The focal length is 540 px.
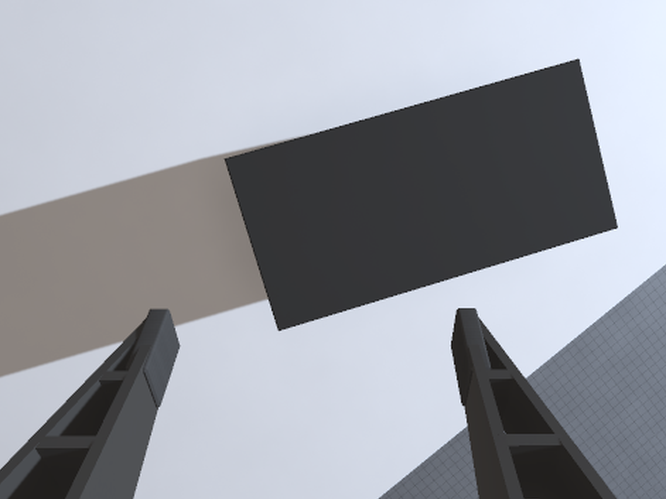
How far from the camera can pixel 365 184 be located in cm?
25.5

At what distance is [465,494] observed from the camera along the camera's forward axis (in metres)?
1.072

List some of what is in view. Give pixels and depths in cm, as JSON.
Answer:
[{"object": "box", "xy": [423, 194], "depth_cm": 25.7}]

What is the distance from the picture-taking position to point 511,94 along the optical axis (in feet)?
0.828

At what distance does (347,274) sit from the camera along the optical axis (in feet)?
0.854

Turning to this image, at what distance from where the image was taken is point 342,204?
25.6 cm

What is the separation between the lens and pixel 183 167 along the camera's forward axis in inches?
13.26

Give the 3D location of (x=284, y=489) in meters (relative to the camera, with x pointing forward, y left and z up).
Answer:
(0.366, 0.032, -0.159)

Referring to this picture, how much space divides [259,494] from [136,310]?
0.146 metres

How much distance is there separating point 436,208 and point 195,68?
176 mm

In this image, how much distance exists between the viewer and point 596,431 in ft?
3.500

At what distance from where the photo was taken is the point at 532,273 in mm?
354

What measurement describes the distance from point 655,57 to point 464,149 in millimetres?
187

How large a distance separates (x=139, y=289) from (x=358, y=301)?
0.157m

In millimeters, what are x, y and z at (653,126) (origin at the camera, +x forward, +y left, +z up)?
(345, -212, 82)
